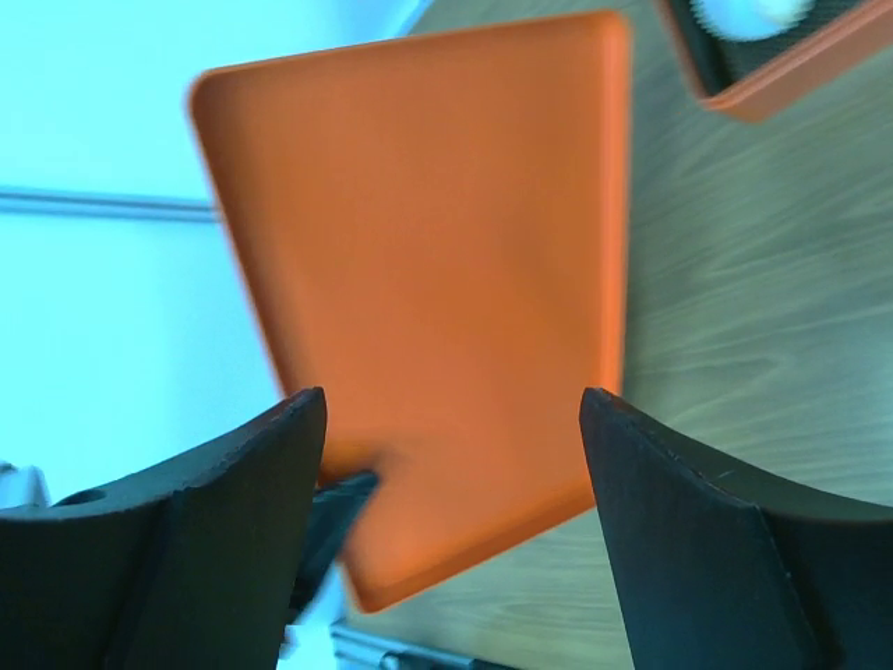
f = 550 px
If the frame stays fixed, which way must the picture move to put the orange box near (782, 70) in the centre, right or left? Left
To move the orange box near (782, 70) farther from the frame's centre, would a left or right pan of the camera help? Left
